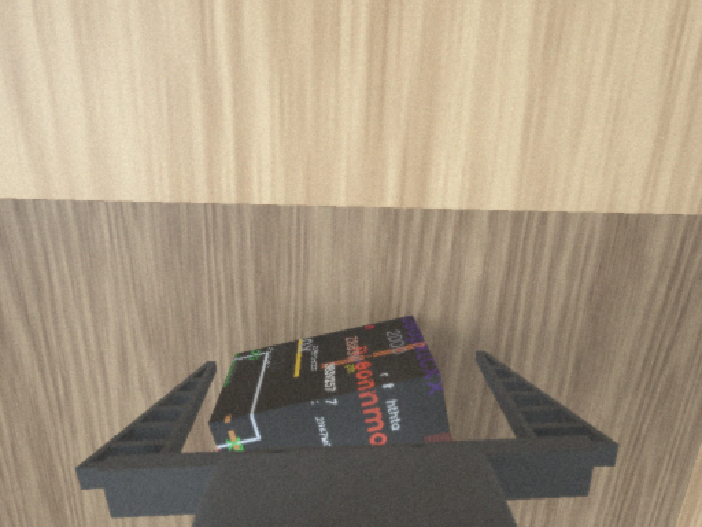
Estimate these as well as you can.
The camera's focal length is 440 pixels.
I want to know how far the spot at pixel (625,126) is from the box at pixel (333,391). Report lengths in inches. 6.7
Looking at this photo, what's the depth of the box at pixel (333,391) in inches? 6.5
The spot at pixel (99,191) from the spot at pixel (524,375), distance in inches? 8.6
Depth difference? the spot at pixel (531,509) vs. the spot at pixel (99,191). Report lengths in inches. 2.5
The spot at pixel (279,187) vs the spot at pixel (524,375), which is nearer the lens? spot at pixel (279,187)
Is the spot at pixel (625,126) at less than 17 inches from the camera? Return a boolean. True
